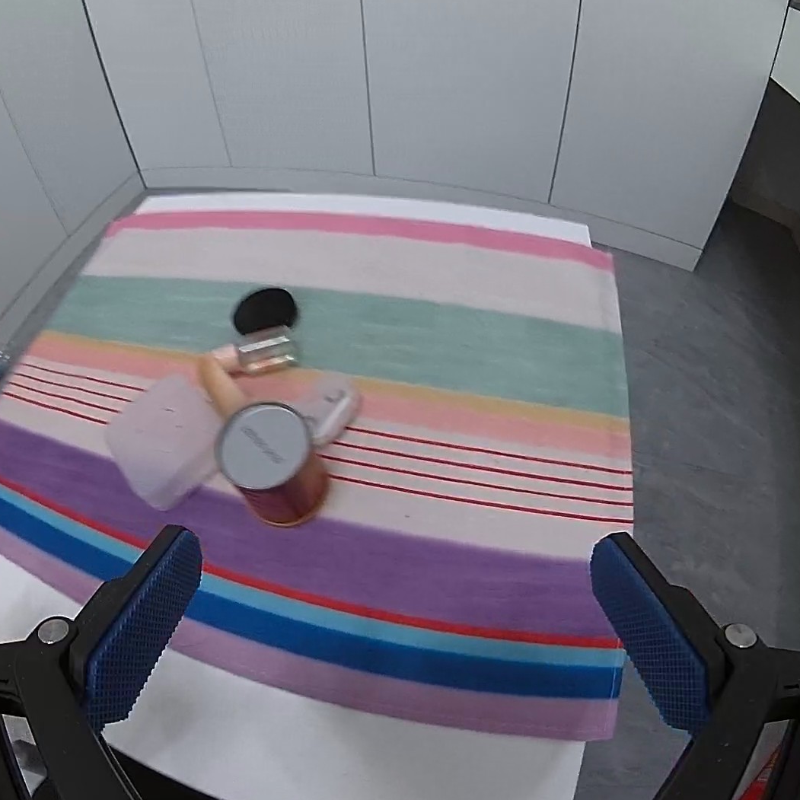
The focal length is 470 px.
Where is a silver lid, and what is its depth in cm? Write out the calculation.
Position in the image: (262, 448)
Edge pixels: (229, 479), (296, 412)
Apparent span = √((296 - 229)² + (479 - 412)²) = 95 px
Physical span ≈ 5.3 cm
Distance from the camera = focal length × physical span / apparent span = 470 × 5.3 / 95 = 26.2 cm
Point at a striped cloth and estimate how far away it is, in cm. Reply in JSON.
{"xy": [435, 596], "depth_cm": 25.7}
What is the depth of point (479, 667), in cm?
23.2
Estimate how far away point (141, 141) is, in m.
1.246
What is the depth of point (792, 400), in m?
0.837
